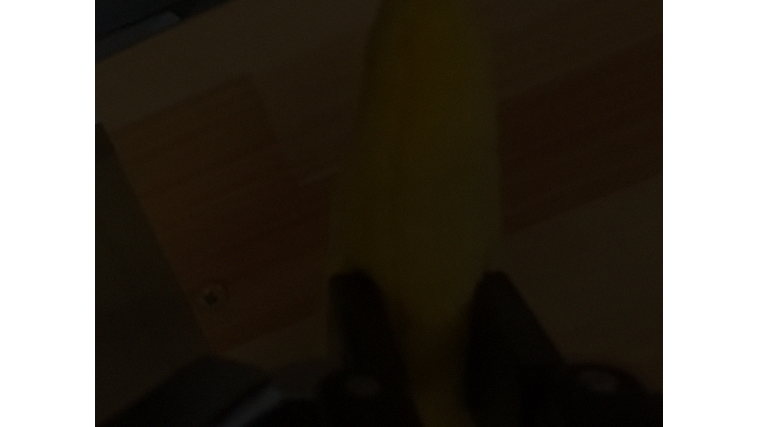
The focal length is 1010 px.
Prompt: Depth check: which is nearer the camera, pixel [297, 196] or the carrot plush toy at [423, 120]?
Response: the carrot plush toy at [423, 120]

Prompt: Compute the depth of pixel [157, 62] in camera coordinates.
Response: 23.0 cm

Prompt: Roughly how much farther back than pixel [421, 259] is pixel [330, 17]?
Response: 6.7 cm

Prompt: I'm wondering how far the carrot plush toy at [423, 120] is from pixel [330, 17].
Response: 7.3 cm

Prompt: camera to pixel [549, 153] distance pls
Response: 24.6 cm

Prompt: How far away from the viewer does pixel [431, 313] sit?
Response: 15.7 cm

